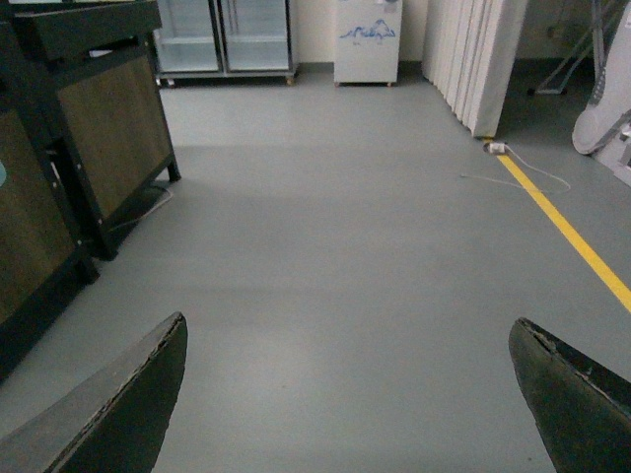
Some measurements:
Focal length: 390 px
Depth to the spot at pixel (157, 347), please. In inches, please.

3.2

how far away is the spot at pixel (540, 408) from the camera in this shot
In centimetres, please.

8.7

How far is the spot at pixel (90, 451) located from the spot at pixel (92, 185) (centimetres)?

132.0

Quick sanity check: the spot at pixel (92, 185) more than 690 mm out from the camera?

Yes

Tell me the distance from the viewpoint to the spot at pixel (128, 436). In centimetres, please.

7.4

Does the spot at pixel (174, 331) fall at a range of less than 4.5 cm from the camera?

No

